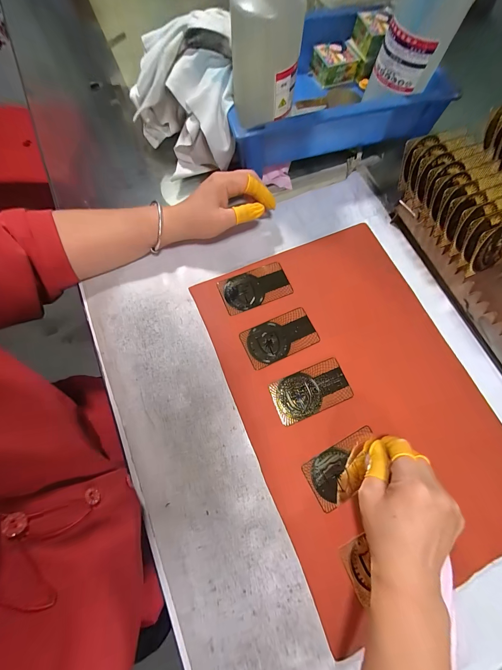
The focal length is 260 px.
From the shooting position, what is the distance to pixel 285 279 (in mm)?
330

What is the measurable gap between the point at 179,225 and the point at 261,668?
43.3 cm

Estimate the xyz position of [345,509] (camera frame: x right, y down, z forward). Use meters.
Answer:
(0.094, 0.172, 0.256)

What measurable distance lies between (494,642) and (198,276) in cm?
47.0

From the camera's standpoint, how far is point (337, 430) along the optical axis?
27.6 centimetres

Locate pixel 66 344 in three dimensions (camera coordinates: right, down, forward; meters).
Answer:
(-0.812, 0.040, 1.146)

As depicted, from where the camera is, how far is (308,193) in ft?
1.261

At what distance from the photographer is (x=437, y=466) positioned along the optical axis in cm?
28.4

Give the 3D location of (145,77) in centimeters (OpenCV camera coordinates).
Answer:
(-13.9, -33.8, 34.2)

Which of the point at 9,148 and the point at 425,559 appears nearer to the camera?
the point at 425,559

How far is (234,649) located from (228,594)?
0.126 feet

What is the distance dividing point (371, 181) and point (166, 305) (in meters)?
0.358

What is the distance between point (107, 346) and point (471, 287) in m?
0.427

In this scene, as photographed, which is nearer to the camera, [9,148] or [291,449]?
[291,449]

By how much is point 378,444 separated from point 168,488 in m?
0.217

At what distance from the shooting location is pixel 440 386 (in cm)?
32.5

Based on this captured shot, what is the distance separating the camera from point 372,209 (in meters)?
0.380

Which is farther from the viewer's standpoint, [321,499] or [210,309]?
[210,309]

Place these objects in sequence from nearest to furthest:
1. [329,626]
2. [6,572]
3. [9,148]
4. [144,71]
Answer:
[6,572] < [329,626] < [144,71] < [9,148]

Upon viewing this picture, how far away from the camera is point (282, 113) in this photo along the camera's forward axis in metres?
0.306

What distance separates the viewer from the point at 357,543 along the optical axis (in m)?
0.248

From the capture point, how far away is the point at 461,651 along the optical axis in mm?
236

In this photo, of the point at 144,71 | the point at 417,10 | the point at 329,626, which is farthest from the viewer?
the point at 144,71
